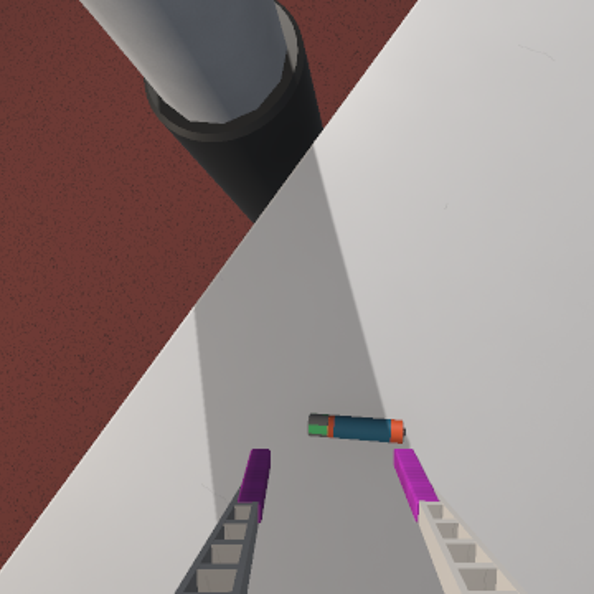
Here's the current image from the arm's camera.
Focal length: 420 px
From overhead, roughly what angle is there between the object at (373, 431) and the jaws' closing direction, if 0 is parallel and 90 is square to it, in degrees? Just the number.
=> 3
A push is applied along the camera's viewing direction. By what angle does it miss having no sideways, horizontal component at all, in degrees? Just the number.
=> 14
